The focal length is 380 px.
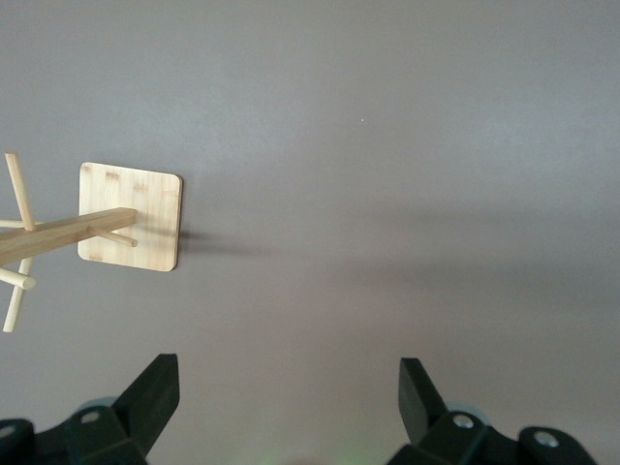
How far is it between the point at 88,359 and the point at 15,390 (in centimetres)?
15.3

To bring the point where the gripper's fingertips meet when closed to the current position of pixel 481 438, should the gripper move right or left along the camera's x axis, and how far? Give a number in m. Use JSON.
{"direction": "right", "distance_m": 0.055}

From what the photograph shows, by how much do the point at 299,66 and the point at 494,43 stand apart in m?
0.292

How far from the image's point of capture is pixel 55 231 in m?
0.419

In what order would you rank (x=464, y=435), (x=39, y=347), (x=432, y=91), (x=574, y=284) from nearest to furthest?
1. (x=464, y=435)
2. (x=432, y=91)
3. (x=574, y=284)
4. (x=39, y=347)

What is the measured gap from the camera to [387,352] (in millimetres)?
645

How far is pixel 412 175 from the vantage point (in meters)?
0.591

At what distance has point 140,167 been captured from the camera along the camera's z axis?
0.599 metres

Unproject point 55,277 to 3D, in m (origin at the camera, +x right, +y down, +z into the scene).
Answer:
(-0.439, 0.070, 0.635)

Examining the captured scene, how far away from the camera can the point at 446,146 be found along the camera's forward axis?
1.911 feet

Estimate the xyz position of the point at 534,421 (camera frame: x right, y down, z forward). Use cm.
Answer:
(39.3, 32.9, 66.1)

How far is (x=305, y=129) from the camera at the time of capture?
1.912ft

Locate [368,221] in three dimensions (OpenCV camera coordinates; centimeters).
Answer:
(8.9, -2.5, 60.6)

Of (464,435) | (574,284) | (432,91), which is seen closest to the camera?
(464,435)

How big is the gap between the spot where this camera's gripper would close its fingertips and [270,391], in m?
0.547

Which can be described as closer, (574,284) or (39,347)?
(574,284)

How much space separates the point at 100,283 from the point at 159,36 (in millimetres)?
411

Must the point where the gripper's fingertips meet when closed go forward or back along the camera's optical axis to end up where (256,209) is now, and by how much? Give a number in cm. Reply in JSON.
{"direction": "forward", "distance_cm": 44.3}

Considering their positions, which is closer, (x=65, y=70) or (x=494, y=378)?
(x=65, y=70)

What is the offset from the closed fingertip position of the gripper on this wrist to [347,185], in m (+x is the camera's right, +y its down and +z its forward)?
(0.065, -0.143, 0.432)

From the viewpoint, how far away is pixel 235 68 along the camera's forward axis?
0.569m

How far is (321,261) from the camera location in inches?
24.38

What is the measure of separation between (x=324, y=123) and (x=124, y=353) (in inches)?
20.55

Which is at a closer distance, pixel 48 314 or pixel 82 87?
pixel 82 87

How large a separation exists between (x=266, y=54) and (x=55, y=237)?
1.253 ft

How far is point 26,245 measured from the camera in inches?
14.72

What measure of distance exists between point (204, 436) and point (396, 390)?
359mm
